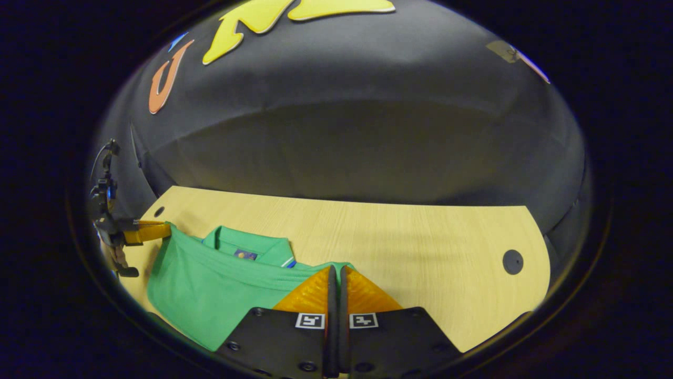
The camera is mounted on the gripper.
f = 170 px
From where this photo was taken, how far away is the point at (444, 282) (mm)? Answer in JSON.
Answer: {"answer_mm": 148}
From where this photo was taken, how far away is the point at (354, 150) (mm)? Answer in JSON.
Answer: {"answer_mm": 224}
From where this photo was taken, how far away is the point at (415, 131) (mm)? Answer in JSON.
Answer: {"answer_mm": 184}
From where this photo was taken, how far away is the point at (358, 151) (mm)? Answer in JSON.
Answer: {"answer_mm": 225}
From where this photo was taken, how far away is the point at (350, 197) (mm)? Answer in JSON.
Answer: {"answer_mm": 294}
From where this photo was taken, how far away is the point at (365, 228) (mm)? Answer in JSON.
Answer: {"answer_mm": 241}
